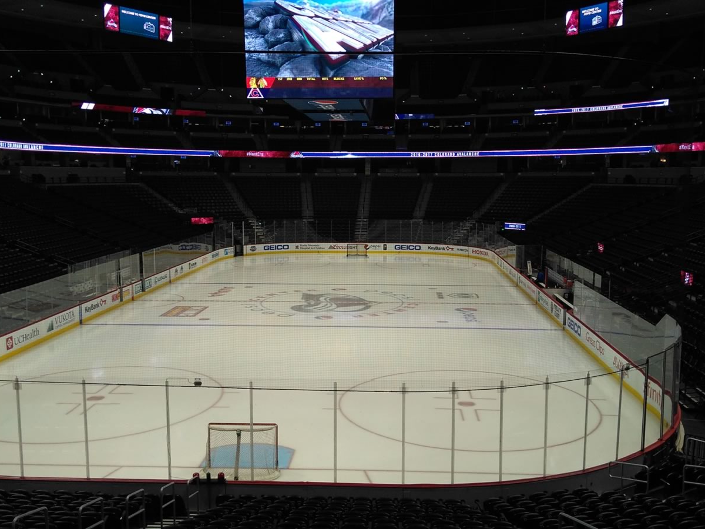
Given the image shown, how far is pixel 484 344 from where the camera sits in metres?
16.2

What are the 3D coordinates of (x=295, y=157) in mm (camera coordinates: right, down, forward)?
(-4354, -8192, 47303)

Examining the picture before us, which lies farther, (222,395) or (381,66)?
(381,66)

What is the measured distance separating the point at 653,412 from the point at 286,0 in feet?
57.5

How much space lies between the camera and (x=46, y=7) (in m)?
31.7

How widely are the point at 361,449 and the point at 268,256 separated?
27269 mm

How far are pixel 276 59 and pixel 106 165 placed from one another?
27.0 m

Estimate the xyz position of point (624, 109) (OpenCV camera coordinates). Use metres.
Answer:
(17.16, -9.79, 38.56)

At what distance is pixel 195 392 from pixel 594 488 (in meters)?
7.47

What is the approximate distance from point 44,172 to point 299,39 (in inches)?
943

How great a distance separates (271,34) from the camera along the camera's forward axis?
21.3 metres

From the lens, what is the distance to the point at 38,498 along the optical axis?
23.4 ft

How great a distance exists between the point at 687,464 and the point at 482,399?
4.45 m

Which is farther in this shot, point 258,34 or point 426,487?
point 258,34

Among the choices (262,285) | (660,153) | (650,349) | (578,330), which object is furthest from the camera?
(660,153)

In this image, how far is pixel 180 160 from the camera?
161 feet

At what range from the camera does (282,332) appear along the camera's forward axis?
17.6 meters

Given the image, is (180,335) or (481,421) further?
(180,335)

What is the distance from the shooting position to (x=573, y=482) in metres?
8.33

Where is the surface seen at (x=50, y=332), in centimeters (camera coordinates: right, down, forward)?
(-822, 186, 1683)

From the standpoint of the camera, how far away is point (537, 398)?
10052mm

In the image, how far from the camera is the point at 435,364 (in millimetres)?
14369

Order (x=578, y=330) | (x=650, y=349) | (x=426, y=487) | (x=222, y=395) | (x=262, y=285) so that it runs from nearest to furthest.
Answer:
(x=426, y=487), (x=650, y=349), (x=222, y=395), (x=578, y=330), (x=262, y=285)
